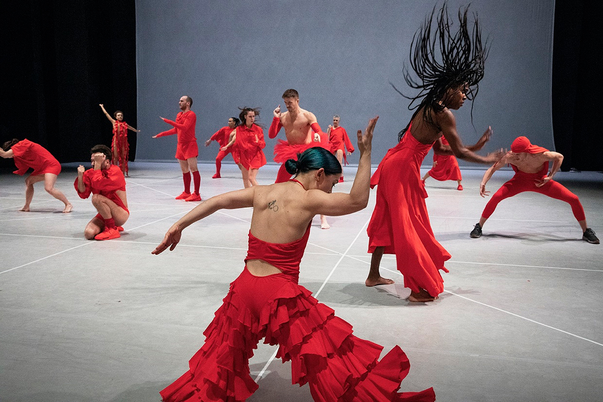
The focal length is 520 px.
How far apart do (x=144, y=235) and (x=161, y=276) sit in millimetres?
1728

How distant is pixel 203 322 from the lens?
334 cm

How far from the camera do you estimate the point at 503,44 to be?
15.7 meters

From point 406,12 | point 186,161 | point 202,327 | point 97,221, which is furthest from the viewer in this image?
point 406,12

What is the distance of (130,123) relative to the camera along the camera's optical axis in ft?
58.3

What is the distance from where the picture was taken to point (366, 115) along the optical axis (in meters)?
16.7

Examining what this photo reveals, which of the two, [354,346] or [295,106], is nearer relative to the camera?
[354,346]

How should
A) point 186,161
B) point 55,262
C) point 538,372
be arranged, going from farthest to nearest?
1. point 186,161
2. point 55,262
3. point 538,372

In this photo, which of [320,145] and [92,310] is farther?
[320,145]

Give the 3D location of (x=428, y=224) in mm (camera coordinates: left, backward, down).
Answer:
(-929, -3828, 174)

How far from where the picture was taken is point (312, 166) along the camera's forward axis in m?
2.36

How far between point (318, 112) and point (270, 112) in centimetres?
161

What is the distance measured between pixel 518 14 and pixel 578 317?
47.0 ft

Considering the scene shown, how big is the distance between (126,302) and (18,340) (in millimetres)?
799

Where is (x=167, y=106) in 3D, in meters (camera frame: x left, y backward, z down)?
(4.60, -18.02, -3.27)

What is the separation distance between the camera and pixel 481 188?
19.1 ft

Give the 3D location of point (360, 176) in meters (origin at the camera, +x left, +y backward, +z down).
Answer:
(-0.24, -2.17, -0.10)

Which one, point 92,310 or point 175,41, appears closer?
point 92,310

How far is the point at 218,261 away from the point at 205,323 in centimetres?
160

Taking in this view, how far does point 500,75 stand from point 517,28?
4.67ft

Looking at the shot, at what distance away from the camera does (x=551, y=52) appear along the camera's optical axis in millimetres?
15367

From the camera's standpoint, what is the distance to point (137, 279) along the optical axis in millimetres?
4262

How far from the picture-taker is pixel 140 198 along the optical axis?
8945mm
